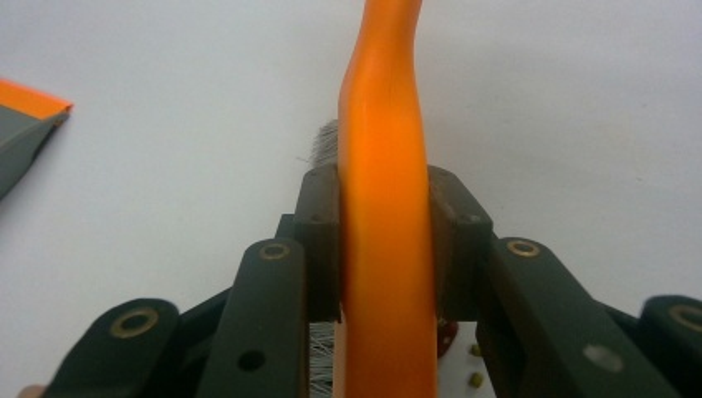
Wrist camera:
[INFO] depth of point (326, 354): 121 mm
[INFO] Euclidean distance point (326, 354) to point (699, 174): 147 mm
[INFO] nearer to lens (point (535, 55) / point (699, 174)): point (699, 174)
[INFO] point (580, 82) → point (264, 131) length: 141 mm
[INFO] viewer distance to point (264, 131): 176 mm
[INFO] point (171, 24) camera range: 214 mm
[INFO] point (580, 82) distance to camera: 149 mm
